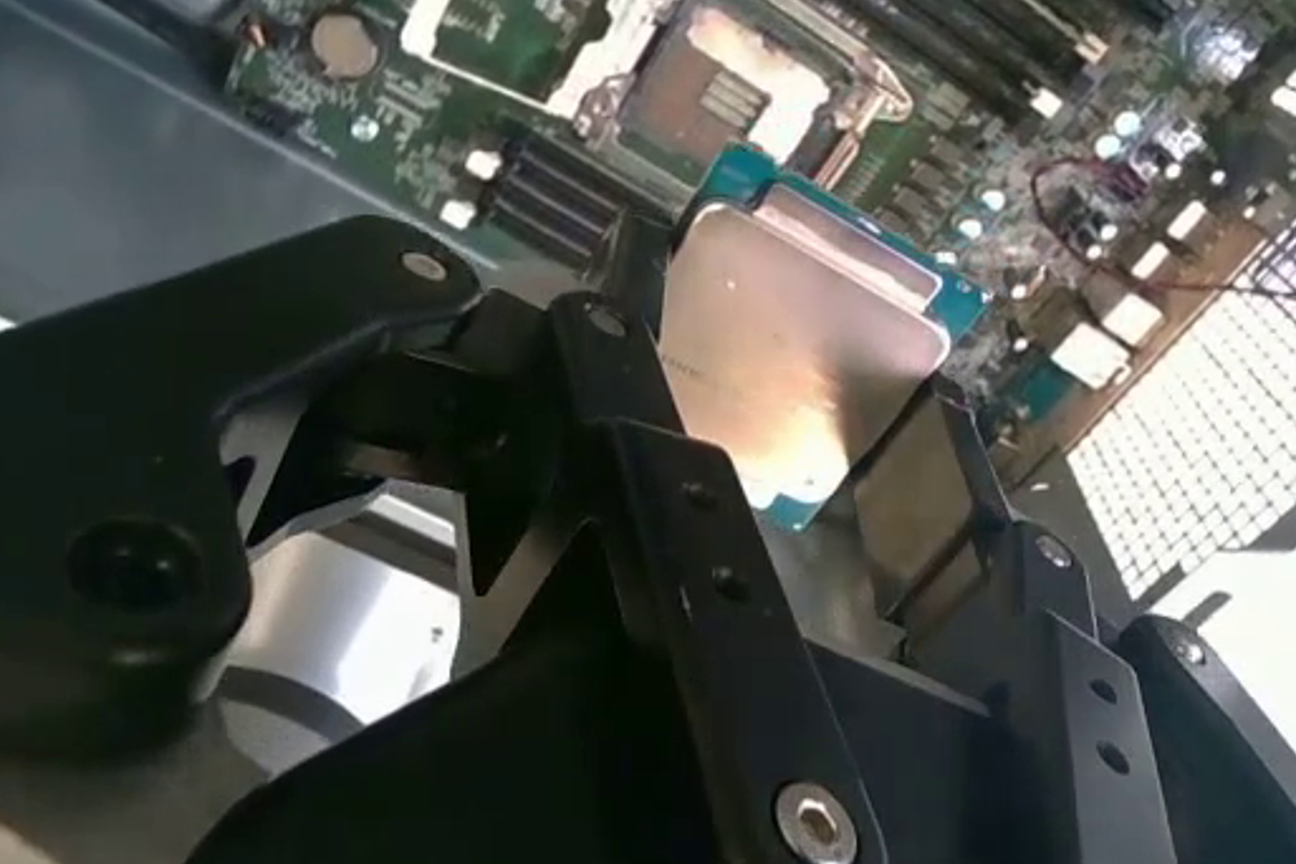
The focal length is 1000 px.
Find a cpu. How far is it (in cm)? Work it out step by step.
Pixel: (792, 352)
Endpoints: (664, 267), (895, 417)
Size in pixels = sqrt((895 - 664)^2 + (417 - 267)^2) = 275 px
Actual size: about 4.0 cm
Distance = focal length * actual size / size in pixels = 1000 * 4.0 / 275 = 14.5 cm
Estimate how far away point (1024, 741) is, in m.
0.085
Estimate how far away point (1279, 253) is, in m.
0.309
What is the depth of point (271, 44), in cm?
32.2
